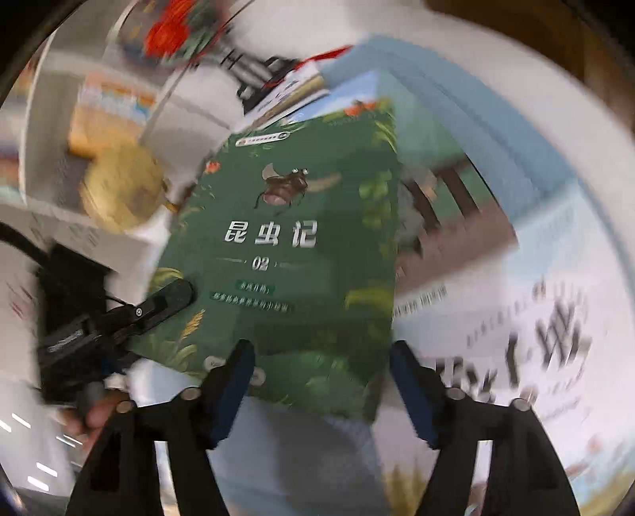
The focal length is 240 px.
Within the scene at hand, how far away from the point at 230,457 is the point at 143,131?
63.0 centimetres

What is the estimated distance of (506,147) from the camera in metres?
0.10

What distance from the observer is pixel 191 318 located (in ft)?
0.50

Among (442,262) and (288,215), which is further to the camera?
(288,215)

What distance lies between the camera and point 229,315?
0.490ft

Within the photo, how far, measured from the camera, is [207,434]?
0.06 m

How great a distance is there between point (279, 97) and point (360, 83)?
0.559ft

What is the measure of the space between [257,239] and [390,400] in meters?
0.14

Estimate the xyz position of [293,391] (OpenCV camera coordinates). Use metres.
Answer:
(-0.015, 0.061, 0.128)

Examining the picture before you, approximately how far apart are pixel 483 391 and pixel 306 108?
0.888 feet

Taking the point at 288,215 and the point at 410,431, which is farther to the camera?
the point at 288,215

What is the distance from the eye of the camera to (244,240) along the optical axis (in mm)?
169

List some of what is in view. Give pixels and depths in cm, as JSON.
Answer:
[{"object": "green book", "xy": [302, 254], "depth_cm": 15.0}]

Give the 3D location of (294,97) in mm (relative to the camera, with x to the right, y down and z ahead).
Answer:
(-31, -219, 229)

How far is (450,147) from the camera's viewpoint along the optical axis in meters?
0.12

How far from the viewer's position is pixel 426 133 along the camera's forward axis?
135 millimetres

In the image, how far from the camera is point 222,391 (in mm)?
78

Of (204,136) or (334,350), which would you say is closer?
(334,350)
